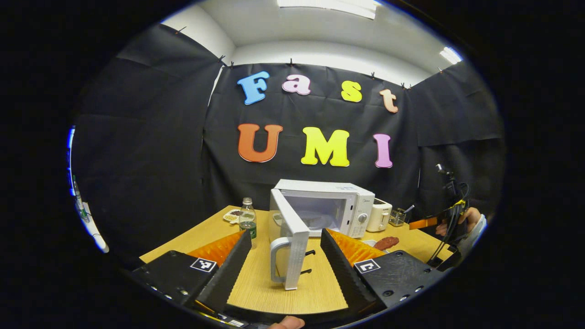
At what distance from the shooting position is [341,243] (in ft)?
0.350

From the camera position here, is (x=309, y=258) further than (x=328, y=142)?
No

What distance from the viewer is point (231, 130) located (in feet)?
2.972

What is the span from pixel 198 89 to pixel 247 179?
793mm

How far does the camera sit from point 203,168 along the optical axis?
84.0 cm

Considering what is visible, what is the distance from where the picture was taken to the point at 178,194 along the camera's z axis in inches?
25.59

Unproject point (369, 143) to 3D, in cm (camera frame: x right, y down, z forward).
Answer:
(56.4, -18.7, 92.1)

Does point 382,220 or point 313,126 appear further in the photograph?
point 313,126

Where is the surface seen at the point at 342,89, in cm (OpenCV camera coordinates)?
(40.9, -68.1, 94.5)

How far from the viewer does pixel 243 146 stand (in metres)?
0.917

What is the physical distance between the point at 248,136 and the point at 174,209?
28.07 inches

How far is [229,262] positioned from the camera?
0.074 meters

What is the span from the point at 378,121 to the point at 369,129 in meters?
0.118

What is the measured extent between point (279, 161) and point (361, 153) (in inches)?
22.63

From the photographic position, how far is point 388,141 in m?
0.896

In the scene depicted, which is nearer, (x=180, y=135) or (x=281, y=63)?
(x=180, y=135)

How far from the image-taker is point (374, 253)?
0.256 ft
